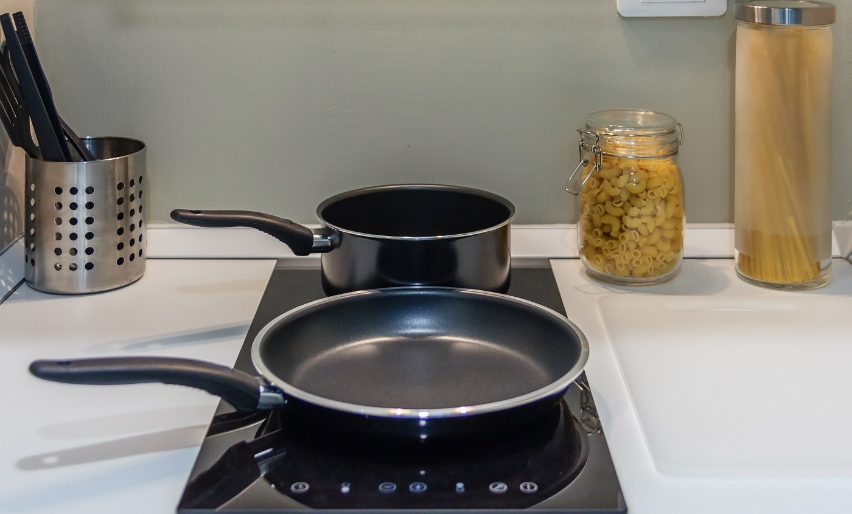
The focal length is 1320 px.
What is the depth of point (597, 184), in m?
1.301
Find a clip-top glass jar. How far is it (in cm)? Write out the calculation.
Location: (630, 196)
Opposite edges: (627, 109), (632, 283)
Size in the image = sqrt((632 - 627)^2 + (283 - 109)^2) = 174 px
True size: about 17.0 cm
Distance from the camera = focal length * true size / size in the image = 1320 * 17.0 / 174 = 129.0 cm
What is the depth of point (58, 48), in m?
1.370
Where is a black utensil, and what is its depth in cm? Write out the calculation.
Location: (41, 81)
Opposite edges: (15, 13), (68, 159)
Size in the image = sqrt((68 - 15)^2 + (159 - 13)^2) = 155 px
True size: about 14.6 cm
Distance from the camera = focal length * true size / size in the image = 1320 * 14.6 / 155 = 124.3 cm
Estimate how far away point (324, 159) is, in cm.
140.3
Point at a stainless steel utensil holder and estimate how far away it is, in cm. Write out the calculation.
Location: (87, 219)
Opposite edges: (59, 292), (116, 137)
Size in the image = sqrt((116 - 59)^2 + (292 - 137)^2) = 165 px
True size: about 16.1 cm
Distance from the camera = focal length * true size / size in the image = 1320 * 16.1 / 165 = 128.8 cm
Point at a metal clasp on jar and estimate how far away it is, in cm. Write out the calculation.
Location: (586, 161)
Opposite edges: (575, 196), (596, 132)
Size in the image = sqrt((596 - 575)^2 + (196 - 132)^2) = 67 px
True size: about 6.5 cm
Distance from the camera = focal length * true size / size in the image = 1320 * 6.5 / 67 = 128.1 cm
